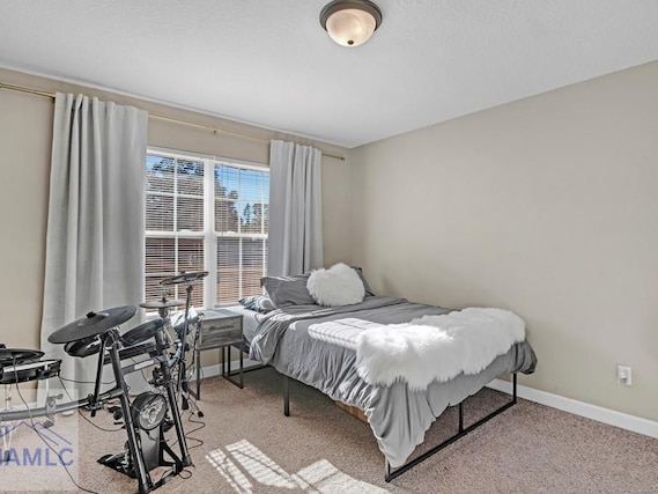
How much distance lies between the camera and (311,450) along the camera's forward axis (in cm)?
231

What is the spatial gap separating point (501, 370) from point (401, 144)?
2.58 m

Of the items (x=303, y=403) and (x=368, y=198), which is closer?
(x=303, y=403)

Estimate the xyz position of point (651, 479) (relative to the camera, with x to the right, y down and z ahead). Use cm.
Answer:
(173, 125, 195)

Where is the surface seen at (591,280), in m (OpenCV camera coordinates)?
(1.95, 0.25, 2.71)

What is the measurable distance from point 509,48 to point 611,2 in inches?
21.6

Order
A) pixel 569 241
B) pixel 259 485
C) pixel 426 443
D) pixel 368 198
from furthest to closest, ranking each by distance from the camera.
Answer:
pixel 368 198 → pixel 569 241 → pixel 426 443 → pixel 259 485

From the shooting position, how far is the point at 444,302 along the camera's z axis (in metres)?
3.71

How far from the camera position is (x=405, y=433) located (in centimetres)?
192

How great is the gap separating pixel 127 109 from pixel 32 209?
3.42ft

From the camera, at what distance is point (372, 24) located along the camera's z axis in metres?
2.01

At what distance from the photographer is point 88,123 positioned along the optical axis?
117 inches

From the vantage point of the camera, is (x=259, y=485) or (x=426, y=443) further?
(x=426, y=443)

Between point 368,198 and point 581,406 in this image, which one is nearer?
point 581,406

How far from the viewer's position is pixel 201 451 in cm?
232

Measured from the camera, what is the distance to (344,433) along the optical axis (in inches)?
98.9

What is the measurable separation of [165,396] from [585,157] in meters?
3.29

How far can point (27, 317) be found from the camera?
2799 mm

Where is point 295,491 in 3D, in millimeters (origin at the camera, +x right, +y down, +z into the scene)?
(-170, 1250, 1936)

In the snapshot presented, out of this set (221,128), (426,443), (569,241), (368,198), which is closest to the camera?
(426,443)

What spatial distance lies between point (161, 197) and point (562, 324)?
3.53m

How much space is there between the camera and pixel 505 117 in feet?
10.6

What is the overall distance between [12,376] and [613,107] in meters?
3.82
